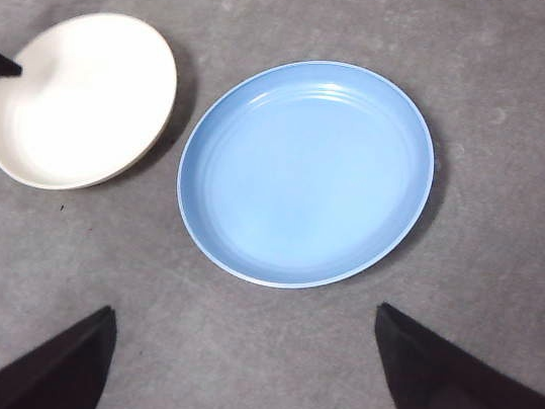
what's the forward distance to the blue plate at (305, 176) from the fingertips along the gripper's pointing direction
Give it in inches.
Along the tool axis, the blue plate at (305, 176) sits beyond the tool tip by 10 in.
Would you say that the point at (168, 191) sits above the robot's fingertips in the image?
Yes.
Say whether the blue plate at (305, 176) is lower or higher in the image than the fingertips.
The blue plate at (305, 176) is higher in the image.
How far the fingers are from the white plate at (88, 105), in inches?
The separation between the fingertips and the white plate at (88, 105) measures 16 in.
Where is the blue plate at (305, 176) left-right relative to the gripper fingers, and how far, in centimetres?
The arm's lateral step to align the jaws with the blue plate at (305, 176) is 5 cm to the right.
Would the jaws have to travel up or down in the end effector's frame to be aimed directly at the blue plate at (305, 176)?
To aim directly at the blue plate at (305, 176), the end effector must shift, in its own frame, down.
